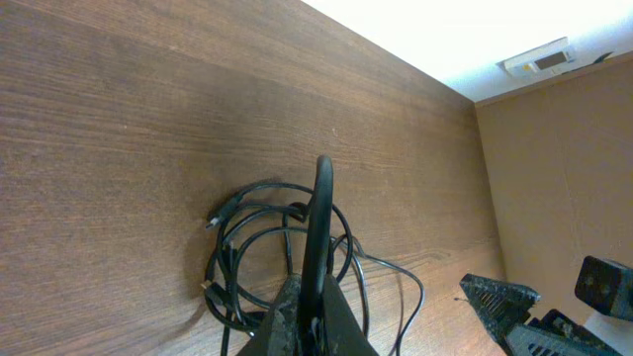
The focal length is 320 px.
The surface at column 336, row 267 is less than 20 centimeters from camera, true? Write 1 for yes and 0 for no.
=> 0
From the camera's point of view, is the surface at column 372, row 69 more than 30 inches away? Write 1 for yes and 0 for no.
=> 0
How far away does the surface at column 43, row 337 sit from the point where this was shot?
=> approx. 21 centimeters
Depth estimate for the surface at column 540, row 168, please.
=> approx. 88 centimeters
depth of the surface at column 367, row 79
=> approx. 56 centimeters
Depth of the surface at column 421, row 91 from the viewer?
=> approx. 72 centimeters
